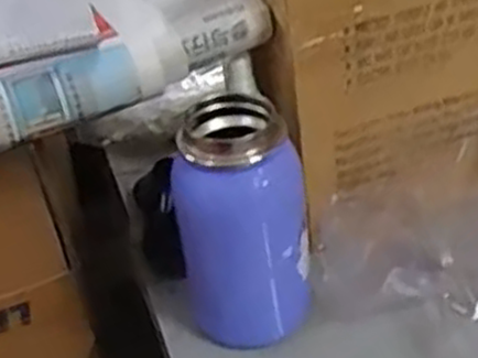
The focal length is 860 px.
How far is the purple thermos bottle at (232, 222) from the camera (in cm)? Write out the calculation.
Edge pixels: (221, 97), (263, 348)
Physical size ≈ 15.0 cm
Size in pixels = √((263 - 221)² + (348 - 97)²) = 254 px
Depth = focal length × physical size / size in pixels = 860 × 15.0 / 254 = 50.8 cm
